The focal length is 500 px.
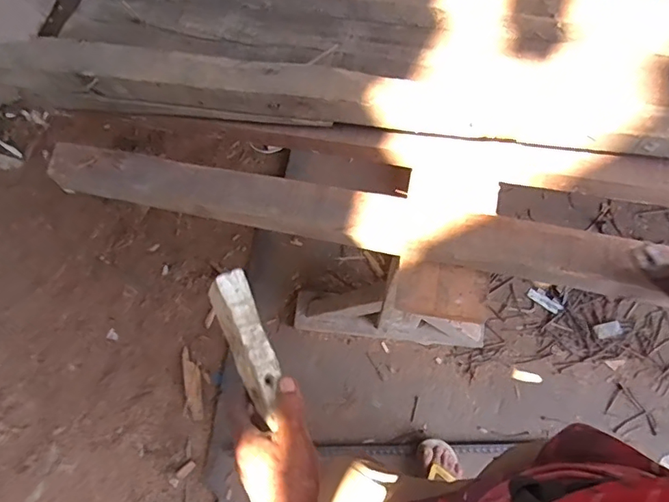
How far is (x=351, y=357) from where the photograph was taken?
134.3cm

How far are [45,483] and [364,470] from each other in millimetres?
1003

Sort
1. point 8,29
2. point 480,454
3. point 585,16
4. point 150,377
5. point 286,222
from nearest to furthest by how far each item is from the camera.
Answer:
point 286,222, point 585,16, point 480,454, point 150,377, point 8,29

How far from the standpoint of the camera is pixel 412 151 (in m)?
0.635

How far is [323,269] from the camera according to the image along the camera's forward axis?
4.489 ft

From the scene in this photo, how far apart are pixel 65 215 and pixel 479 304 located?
133.7 cm

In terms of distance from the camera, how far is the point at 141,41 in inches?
27.91

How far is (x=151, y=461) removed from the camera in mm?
1275

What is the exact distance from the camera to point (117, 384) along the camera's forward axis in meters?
1.332

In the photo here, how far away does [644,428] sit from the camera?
1.221 m

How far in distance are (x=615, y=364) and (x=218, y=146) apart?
1121 millimetres

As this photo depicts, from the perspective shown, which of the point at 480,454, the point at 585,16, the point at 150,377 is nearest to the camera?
the point at 585,16

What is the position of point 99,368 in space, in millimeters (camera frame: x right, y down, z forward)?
(-630, 317, 1350)

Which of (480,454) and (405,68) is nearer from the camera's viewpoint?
(405,68)

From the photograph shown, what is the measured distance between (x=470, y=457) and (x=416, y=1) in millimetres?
998

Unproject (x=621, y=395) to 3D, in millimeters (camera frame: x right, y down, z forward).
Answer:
(713, 359, 1250)

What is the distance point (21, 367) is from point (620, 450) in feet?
4.683

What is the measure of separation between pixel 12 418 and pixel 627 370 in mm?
1575

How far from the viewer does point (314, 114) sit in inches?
23.97

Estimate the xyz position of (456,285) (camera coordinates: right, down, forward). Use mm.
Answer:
(147, 41, 604)

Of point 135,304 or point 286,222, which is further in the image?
point 135,304

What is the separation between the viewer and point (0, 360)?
1367mm

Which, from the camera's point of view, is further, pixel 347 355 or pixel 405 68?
pixel 347 355
